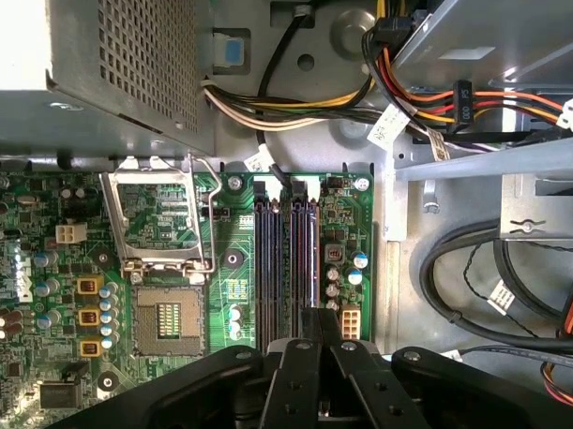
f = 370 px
Question: Please tell me the depth of the open CPU socket at 164,317 as seen from the camera. Tell me briefly.
Answer: About 0.217 m.

Question: Where along the depth axis is the surface at 527,258, counting from the camera? Tell me briefly.
Answer: 0.225 m or so.

Question: What's the camera's distance to the surface at 66,184? Answer in a sentence.
Answer: Its depth is about 0.212 m.

